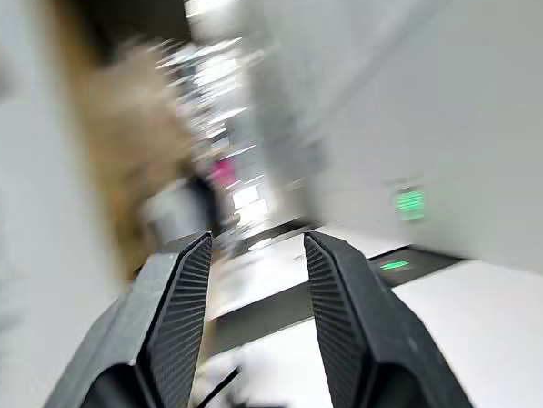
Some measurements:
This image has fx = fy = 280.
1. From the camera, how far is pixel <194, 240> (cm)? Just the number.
8.5
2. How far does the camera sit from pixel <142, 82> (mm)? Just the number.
763
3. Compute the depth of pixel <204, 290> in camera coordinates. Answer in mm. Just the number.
84
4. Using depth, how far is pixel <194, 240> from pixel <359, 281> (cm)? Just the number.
5.0
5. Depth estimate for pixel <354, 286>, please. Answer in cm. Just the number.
6.5
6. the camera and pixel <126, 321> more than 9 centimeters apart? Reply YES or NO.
NO
